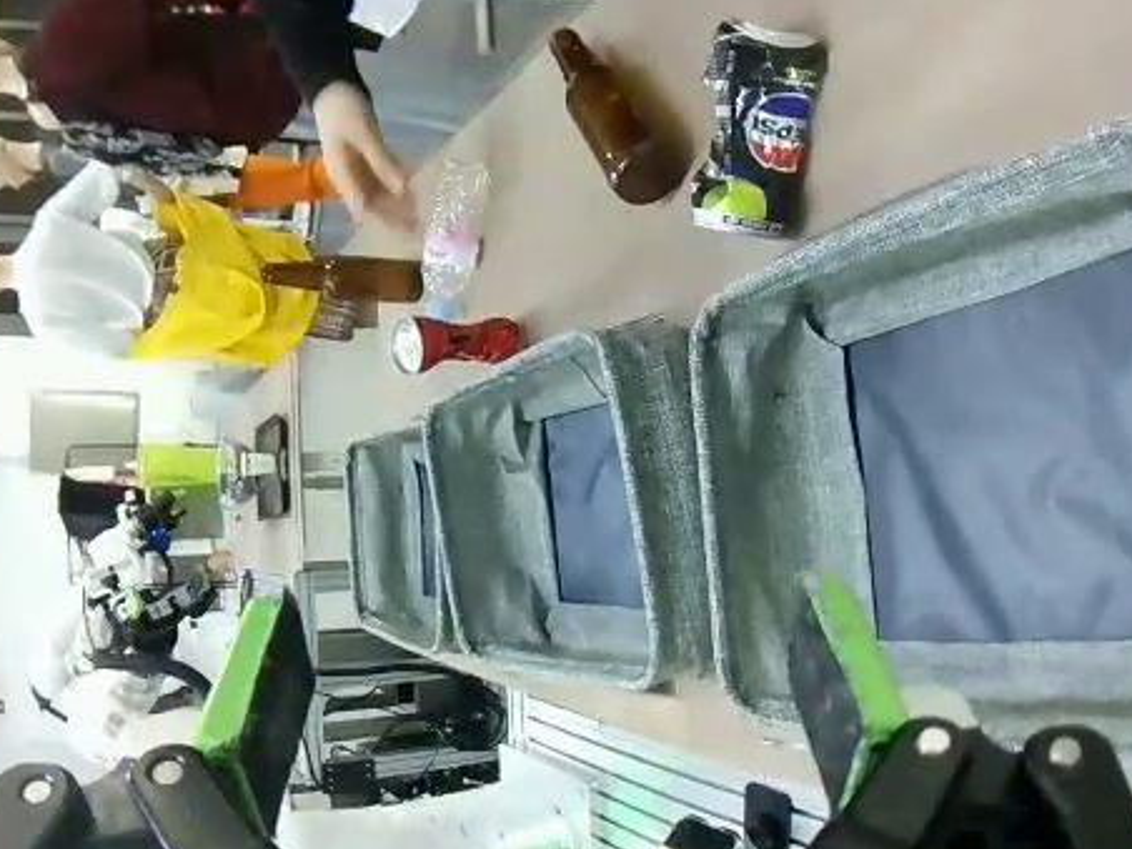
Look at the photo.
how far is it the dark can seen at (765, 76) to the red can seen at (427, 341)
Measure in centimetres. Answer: 38.5 centimetres
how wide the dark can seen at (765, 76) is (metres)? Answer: 0.057 metres
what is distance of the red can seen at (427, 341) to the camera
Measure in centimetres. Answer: 77.4 centimetres
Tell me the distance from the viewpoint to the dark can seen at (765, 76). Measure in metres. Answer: 0.497 metres
